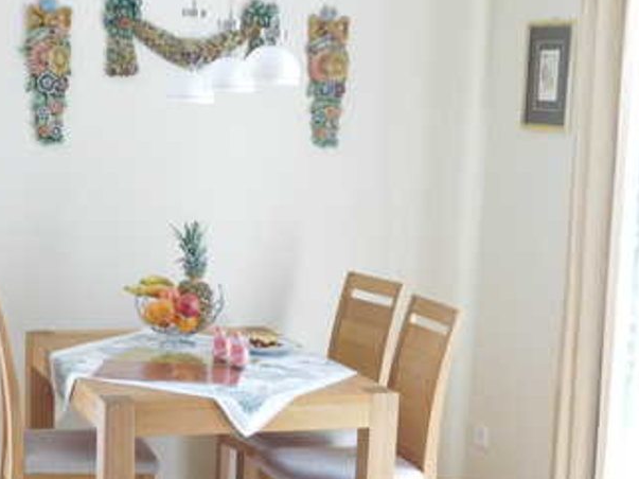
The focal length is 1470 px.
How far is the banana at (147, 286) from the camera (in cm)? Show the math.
Opposite edges: (125, 287), (175, 286)
True size ≈ 17.7 cm
Apparent size = sqrt((175 - 125)^2 + (287 - 286)^2) = 50 px
Distance = focal length * true size / apparent size = 1470 * 17.7 / 50 = 520.4 cm
